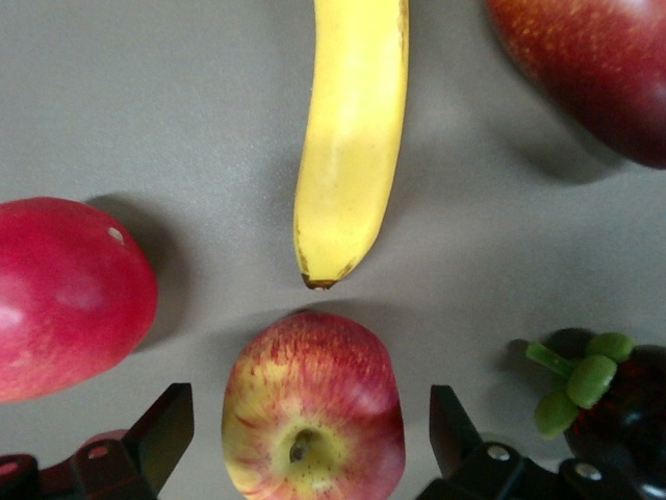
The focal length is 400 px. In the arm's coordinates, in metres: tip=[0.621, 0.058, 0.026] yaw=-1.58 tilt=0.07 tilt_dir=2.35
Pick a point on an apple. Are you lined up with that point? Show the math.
Apple: at (312, 413)
Going straight down, the gripper lands at: (311, 407)
Offset right in the image ≈ 0.004 m
Offset up in the image ≈ 0.014 m
Image right, in the arm's axes = (cos(yaw), sin(yaw)) = (cos(-1.58), sin(-1.58)) = (-0.009, -1.000)
Image up, in the arm's axes = (-sin(yaw), cos(yaw)) = (1.000, -0.009)
Move = offset right · image right + offset up · image up = 0.004 · (-0.009, -1.000) + 0.014 · (1.000, -0.009) = (0.014, -0.004) m
Goal = tip + move = (0.621, 0.058) + (0.014, -0.004) = (0.635, 0.054) m
Distance to move = √(0.014² + (-0.004)²) = 0.015 m
Lined up (within 0.02 m)? 0.015 < 0.02, so yes
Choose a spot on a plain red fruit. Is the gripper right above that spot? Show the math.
Plain red fruit: at (63, 297)
Going straight down, the gripper lands at: (311, 407)
Offset right in the image ≈ -0.076 m
Offset up in the image ≈ 0.054 m
Image right, in the arm's axes = (cos(yaw), sin(yaw)) = (cos(-1.58), sin(-1.58)) = (-0.009, -1.000)
Image up, in the arm's axes = (-sin(yaw), cos(yaw)) = (1.000, -0.009)
Move = offset right · image right + offset up · image up = -0.076 · (-0.009, -1.000) + 0.054 · (1.000, -0.009) = (0.055, 0.076) m
Goal = tip + move = (0.621, 0.058) + (0.055, 0.076) = (0.676, 0.134) m
Distance to move = √(0.055² + 0.076²) = 0.094 m
Lined up (within 0.02 m)? 0.094 ≥ 0.02, so no
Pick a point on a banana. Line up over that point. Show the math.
Banana: at (348, 147)
Going straight down, the gripper lands at: (311, 407)
Offset right in the image ≈ 0.016 m
Offset up in the image ≈ 0.102 m
Image right, in the arm's axes = (cos(yaw), sin(yaw)) = (cos(-1.58), sin(-1.58)) = (-0.009, -1.000)
Image up, in the arm's axes = (-sin(yaw), cos(yaw)) = (1.000, -0.009)
Move = offset right · image right + offset up · image up = 0.016 · (-0.009, -1.000) + 0.102 · (1.000, -0.009) = (0.102, -0.017) m
Goal = tip + move = (0.621, 0.058) + (0.102, -0.017) = (0.723, 0.041) m
Distance to move = √(0.102² + (-0.017)²) = 0.103 m
Lined up to begin with (within 0.02 m)? 0.103 ≥ 0.02, so no
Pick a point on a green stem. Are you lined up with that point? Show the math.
Green stem: at (591, 381)
Going straight down, the gripper lands at: (311, 407)
Offset right in the image ≈ 0.109 m
Offset up in the image ≈ 0.013 m
Image right, in the arm's axes = (cos(yaw), sin(yaw)) = (cos(-1.58), sin(-1.58)) = (-0.009, -1.000)
Image up, in the arm's axes = (-sin(yaw), cos(yaw)) = (1.000, -0.009)
Move = offset right · image right + offset up · image up = 0.109 · (-0.009, -1.000) + 0.013 · (1.000, -0.009) = (0.012, -0.109) m
Goal = tip + move = (0.621, 0.058) + (0.012, -0.109) = (0.633, -0.051) m
Distance to move = √(0.012² + (-0.109)²) = 0.110 m
Lined up (within 0.02 m)? 0.110 ≥ 0.02, so no
